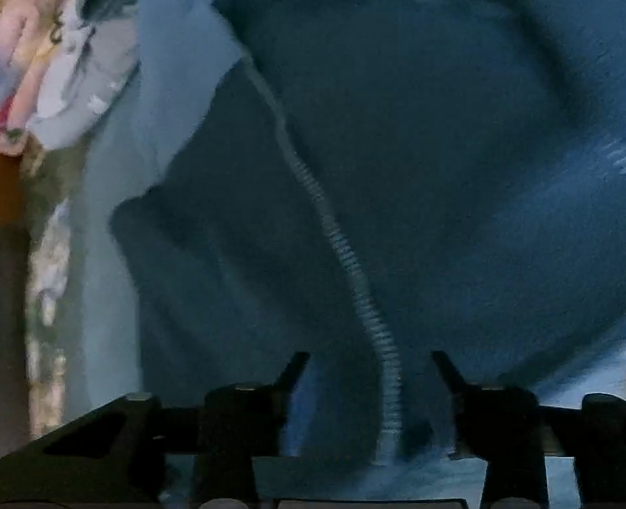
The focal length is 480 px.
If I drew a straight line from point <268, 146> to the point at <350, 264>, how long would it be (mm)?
106 millimeters
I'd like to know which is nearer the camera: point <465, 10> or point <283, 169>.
point <465, 10>
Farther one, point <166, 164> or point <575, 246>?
point <166, 164>
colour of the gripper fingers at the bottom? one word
black
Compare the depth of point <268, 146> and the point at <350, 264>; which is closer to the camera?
the point at <350, 264>
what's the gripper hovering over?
a pile of fabric
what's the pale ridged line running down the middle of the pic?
It looks like a stitched seam on the cloth.
